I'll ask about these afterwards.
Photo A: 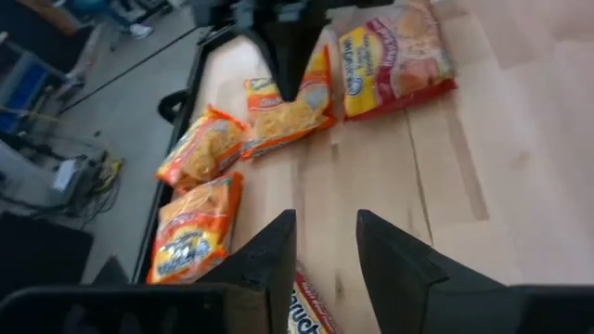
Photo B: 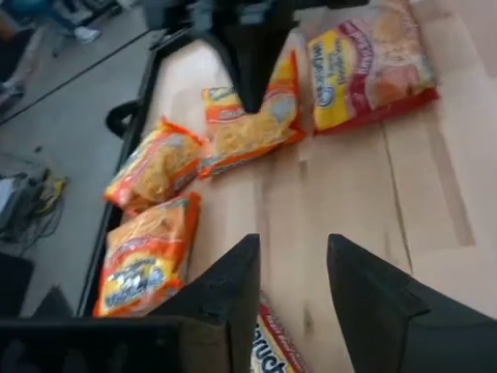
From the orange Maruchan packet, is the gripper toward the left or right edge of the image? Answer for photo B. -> right
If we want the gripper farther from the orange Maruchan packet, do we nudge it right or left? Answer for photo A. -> right
